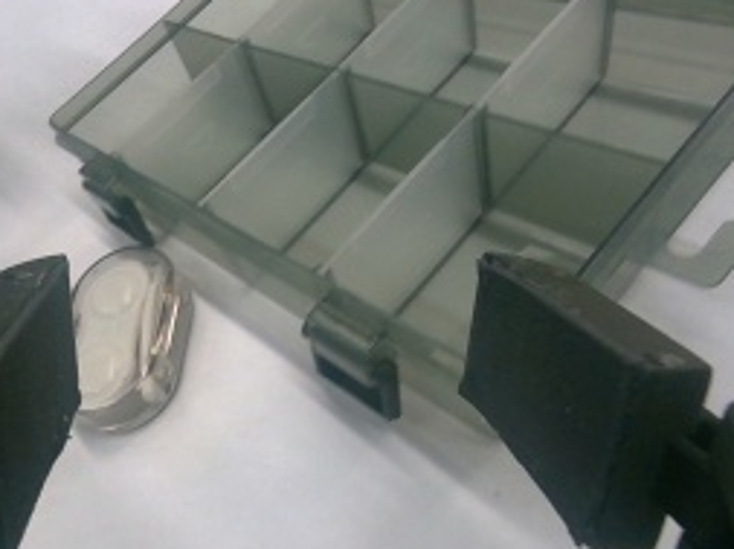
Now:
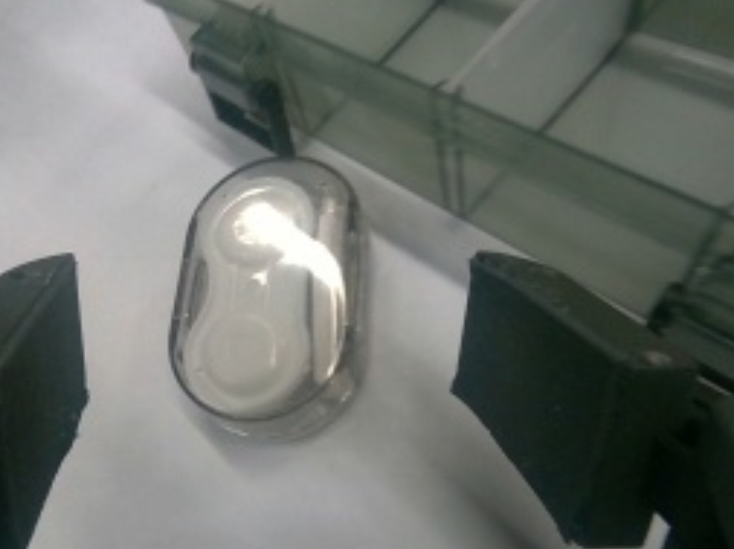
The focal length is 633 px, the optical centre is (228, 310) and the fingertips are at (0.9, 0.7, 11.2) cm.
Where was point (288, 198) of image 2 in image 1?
[135, 274]
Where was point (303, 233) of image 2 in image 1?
[140, 295]
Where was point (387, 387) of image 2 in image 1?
[191, 397]
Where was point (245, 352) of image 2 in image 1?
[94, 371]
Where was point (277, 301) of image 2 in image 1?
[119, 338]
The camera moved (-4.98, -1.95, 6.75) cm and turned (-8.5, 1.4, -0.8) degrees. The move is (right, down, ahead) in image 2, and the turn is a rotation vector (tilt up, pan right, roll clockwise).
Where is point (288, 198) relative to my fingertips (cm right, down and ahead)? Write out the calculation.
Same point in image 1: (135, 274)
Lens distortion: small
With the camera's turn undone = (135, 274) rotated by (8.5, -1.4, 0.8) degrees = (118, 176)
Shift in x = 118 - 288 = -170 px
Pixels from centre = 118 - 228 = -110 px
Depth = (focal length * move right - pixels from centre * move ahead) / shift = (633 * (-4.98) - (-110) * 6.75) / (-170) = (-3152.34 - (-742.5)) / (-170) = -2409.84 / (-170) = 14.2 cm
Right of the camera = (x - centre x) * depth / focal length = (288 - 228) * 14.2 / 633 = 1.3 cm
Down from the camera = (y - centre y) * depth / focal length = (198 - 310) * 14.2 / 633 = -2.5 cm
Offset = (right, down, depth) - fingertips = (1.3, -2.5, 14.2) - (0.9, 0.7, 11.2) = (0.4, -3.2, 3.0) cm
Between the fingers? no
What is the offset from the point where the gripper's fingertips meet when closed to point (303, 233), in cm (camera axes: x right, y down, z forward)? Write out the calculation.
Same point in image 1: (140, 295)
Lens distortion: small
With the camera's turn undone = (140, 295) rotated by (8.5, -1.4, 0.8) degrees = (124, 198)
Shift in x = 124 - 303 = -179 px
Pixels from centre = 124 - 228 = -104 px
Depth = (focal length * move right - pixels from centre * move ahead) / shift = (633 * (-4.98) - (-104) * 6.75) / (-179) = (-3152.34 - (-702)) / (-179) = -2450.34 / (-179) = 13.7 cm
Right of the camera = (x - centre x) * depth / focal length = (303 - 228) * 13.7 / 633 = 1.6 cm
Down from the camera = (y - centre y) * depth / focal length = (233 - 310) * 13.7 / 633 = -1.7 cm
Offset = (right, down, depth) - fingertips = (1.6, -1.7, 13.7) - (0.9, 0.7, 11.2) = (0.7, -2.4, 2.5) cm
Between the fingers? no
